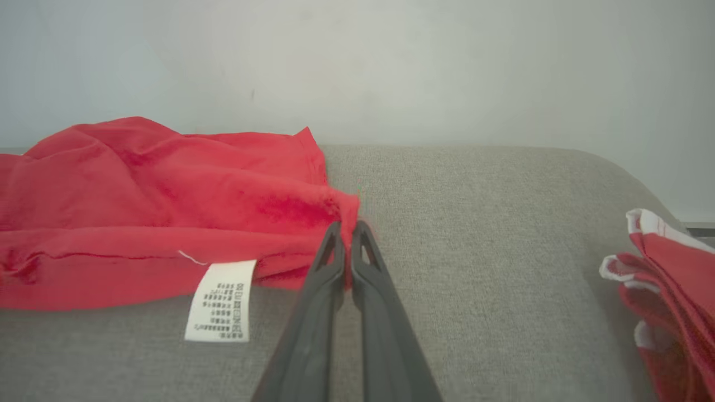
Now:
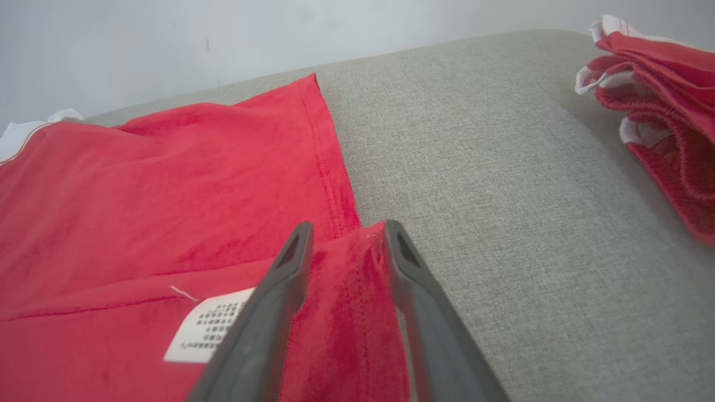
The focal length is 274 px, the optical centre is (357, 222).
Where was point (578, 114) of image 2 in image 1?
[598, 290]
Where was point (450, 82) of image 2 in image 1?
[477, 217]
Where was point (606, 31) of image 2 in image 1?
[643, 229]
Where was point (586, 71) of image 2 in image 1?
[614, 259]
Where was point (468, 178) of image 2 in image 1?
[477, 354]
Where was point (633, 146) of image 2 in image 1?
[645, 352]
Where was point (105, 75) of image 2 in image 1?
[149, 102]
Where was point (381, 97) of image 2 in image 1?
[408, 220]
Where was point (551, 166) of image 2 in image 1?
[559, 356]
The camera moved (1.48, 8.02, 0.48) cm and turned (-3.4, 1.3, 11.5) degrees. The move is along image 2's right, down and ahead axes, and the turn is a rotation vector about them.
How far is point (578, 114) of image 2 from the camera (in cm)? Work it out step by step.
Match in image 1: (598, 290)
Lens distortion: too large to triangulate
Depth ≈ 19.1 cm
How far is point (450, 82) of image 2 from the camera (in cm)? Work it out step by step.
Match in image 1: (477, 217)
Lens distortion: small
Without the rotation = (477, 217) rotated by (3.4, -1.3, -11.5) degrees = (465, 178)
Disparity in y = 178 - 82 = 96 px
Pixels from centre = 178 - 222 = -44 px
Depth = (focal length × move down - pixels from centre × move ahead) / disparity = (274 × 8.02 - (-44) × 0.48) / 96 = (2197.48 - (-21.12)) / 96 = 2218.6 / 96 = 23.1 cm
